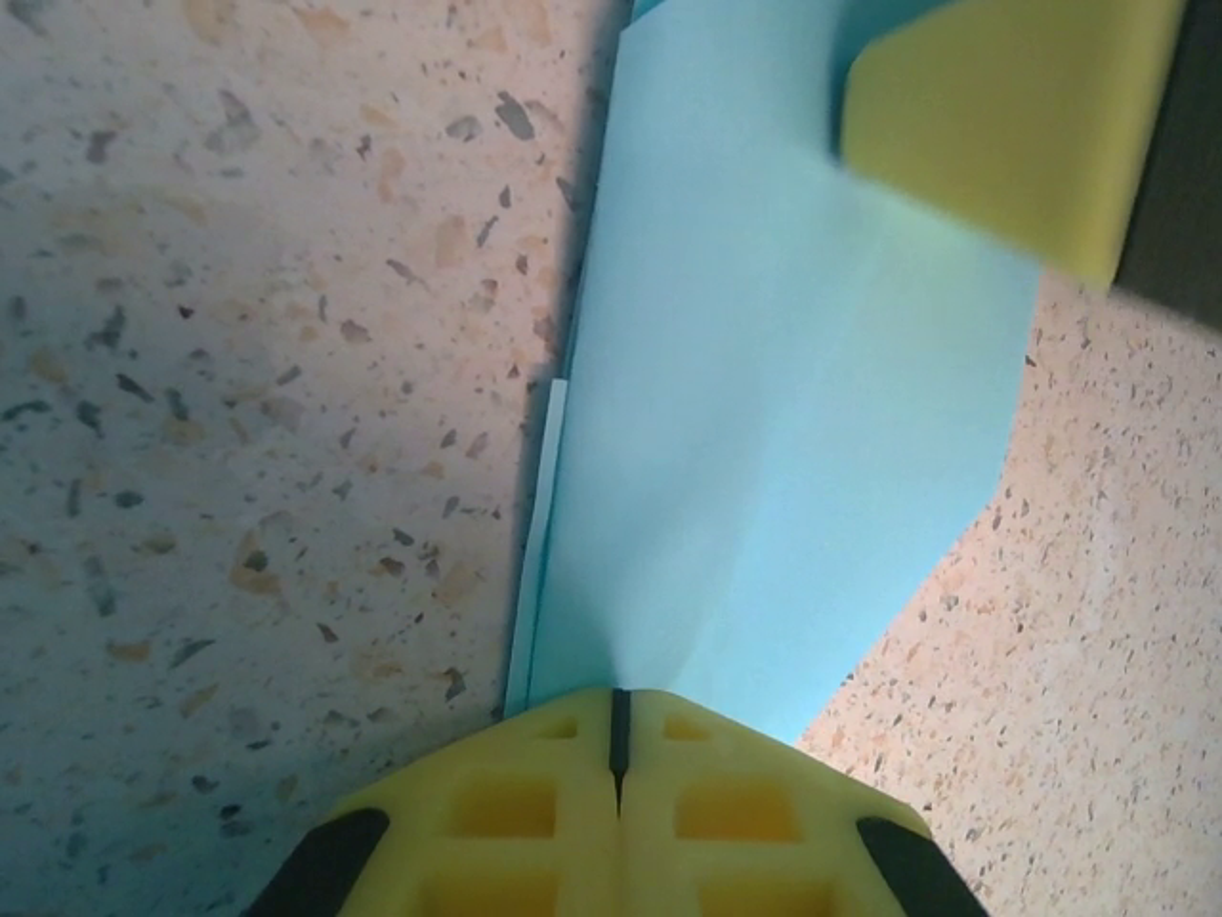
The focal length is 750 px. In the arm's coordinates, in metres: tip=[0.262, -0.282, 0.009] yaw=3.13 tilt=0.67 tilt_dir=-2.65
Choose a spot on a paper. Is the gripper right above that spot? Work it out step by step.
Paper: pixel (764, 421)
Spot straight below the gripper: (608, 721)
Error right in the picture ≈ 0.024 m
Error up in the picture ≈ 0.037 m
Picture right, in the arm's axes = (cos(yaw), sin(yaw)) = (cos(3.13), sin(3.13)) = (-1.000, 0.012)
Picture up, in the arm's axes = (-sin(yaw), cos(yaw)) = (-0.012, -1.000)
Move = error right · picture right + error up · picture up = 0.024 · (-1.000, 0.012) + 0.037 · (-0.012, -1.000) = (-0.024, -0.037) m
Goal = tip + move = (0.262, -0.282) + (-0.024, -0.037) = (0.238, -0.319) m
Distance to move = √((-0.024)² + (-0.037)²) = 0.044 m
Lined up (within 0.02 m)? 0.044 ≥ 0.02, so no
